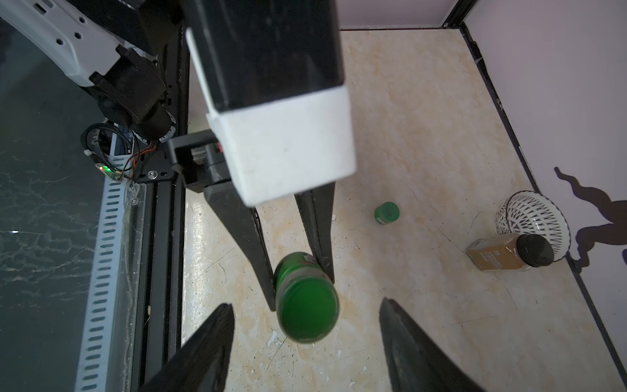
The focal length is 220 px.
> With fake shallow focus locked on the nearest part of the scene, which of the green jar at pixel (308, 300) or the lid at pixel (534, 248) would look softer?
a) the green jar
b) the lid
b
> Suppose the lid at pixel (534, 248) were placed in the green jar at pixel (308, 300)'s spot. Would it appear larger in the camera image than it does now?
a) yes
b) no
a
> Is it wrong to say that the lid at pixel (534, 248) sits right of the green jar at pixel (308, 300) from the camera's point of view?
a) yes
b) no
b
